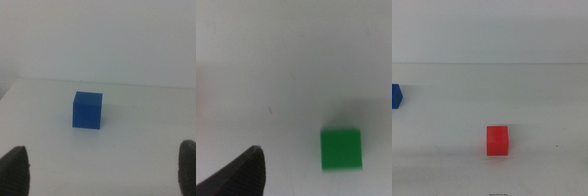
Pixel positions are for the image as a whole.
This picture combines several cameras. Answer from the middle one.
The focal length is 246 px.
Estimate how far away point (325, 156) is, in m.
0.29
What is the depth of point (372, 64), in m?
0.35
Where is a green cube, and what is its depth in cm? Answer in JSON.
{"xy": [341, 148], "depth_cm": 29.6}
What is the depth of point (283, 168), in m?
0.34
